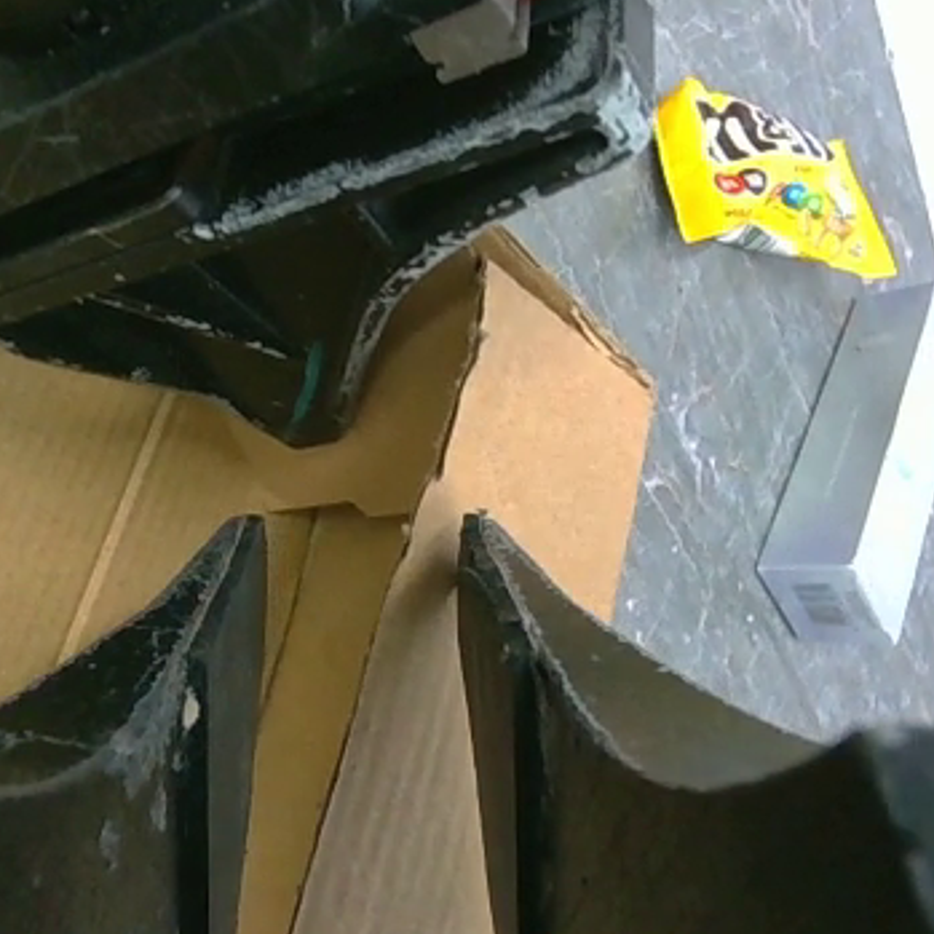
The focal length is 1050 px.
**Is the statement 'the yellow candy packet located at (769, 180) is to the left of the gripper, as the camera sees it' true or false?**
False.

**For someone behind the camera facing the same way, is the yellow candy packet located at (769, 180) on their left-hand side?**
No.

